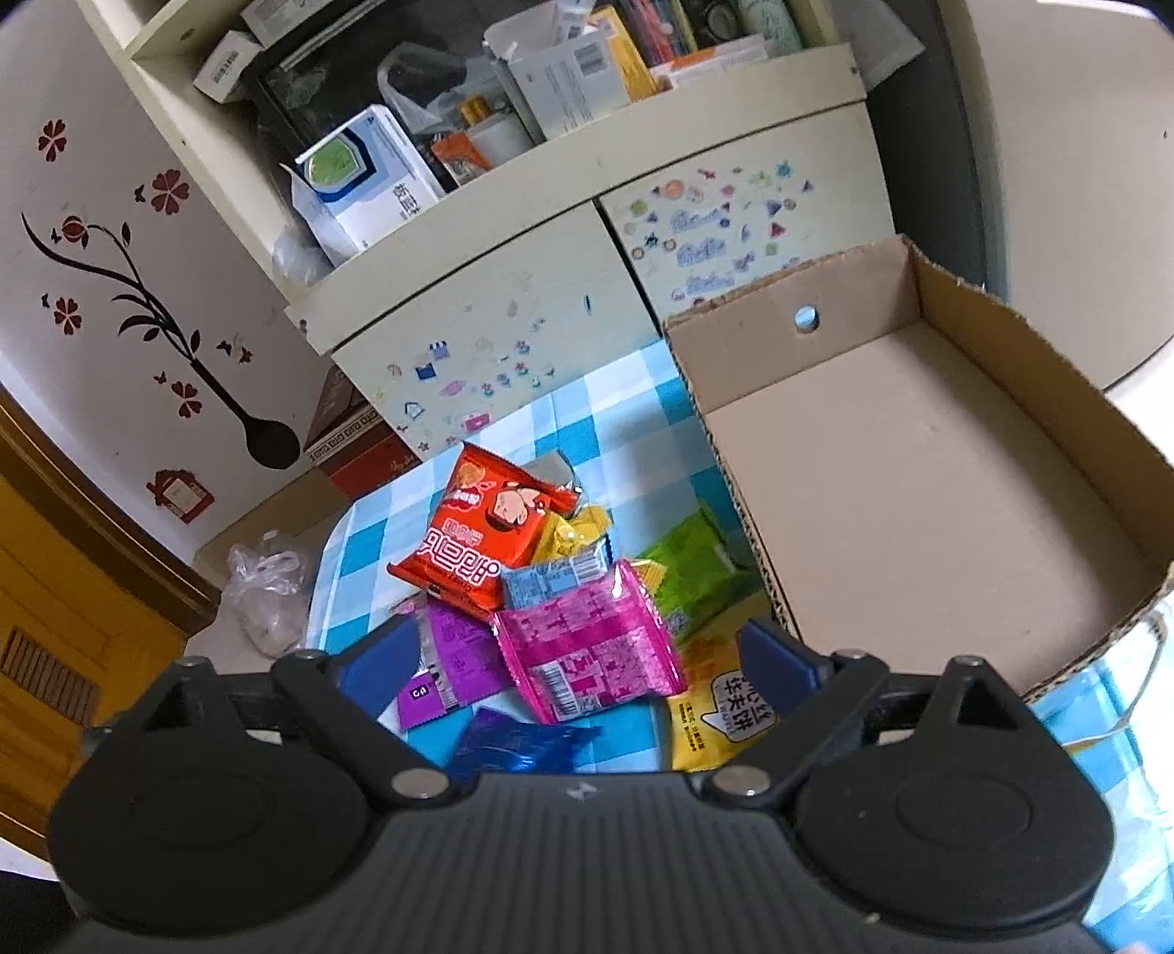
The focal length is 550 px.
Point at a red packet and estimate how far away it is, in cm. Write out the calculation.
Position in the image: (486, 521)
Opposite edges: (442, 598), (523, 470)
Size in the image = √((523 - 442)² + (598 - 470)²) = 151 px
True size ≈ 9.4 cm
Distance = focal length · true size / size in the image = 550 · 9.4 / 151 = 34.2 cm
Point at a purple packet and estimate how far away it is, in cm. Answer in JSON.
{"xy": [462, 667], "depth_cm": 30.9}
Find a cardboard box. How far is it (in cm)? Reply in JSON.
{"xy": [935, 488], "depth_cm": 24.4}
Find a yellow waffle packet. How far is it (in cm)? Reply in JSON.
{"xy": [564, 534], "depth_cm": 30.9}
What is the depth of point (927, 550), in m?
0.227
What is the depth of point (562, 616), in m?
0.261
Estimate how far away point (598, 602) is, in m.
0.254
